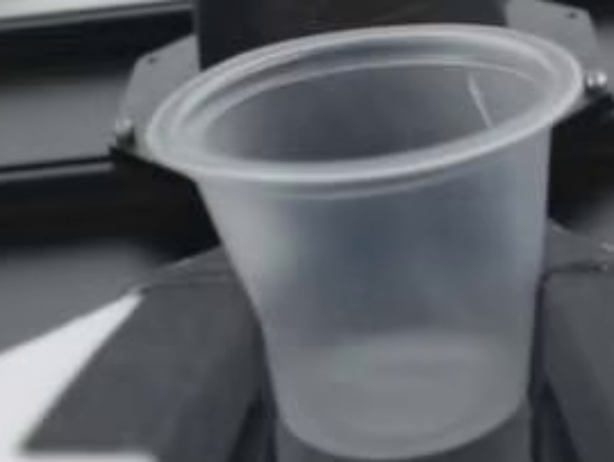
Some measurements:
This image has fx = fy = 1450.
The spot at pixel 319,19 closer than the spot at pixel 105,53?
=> yep
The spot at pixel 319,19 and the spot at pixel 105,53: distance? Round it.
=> 23 cm
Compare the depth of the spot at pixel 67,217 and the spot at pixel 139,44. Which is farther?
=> the spot at pixel 139,44
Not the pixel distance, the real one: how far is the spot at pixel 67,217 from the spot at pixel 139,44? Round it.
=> 17 cm
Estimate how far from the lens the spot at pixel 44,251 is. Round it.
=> 55 cm
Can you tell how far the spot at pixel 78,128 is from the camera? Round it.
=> 64 cm
